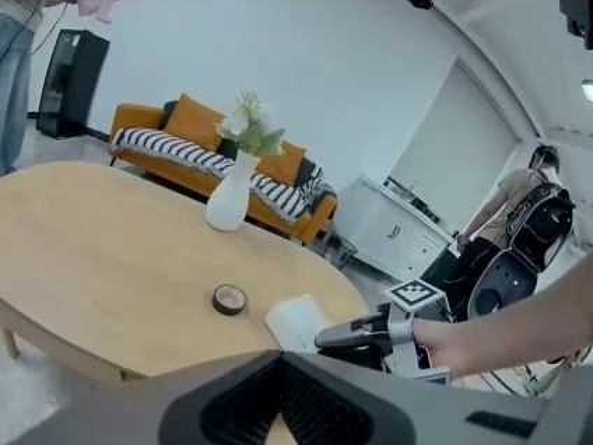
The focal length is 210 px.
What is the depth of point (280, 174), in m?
1.696
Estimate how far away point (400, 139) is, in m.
1.741
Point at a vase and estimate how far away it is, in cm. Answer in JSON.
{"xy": [228, 202], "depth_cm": 49.2}
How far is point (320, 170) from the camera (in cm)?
189.3
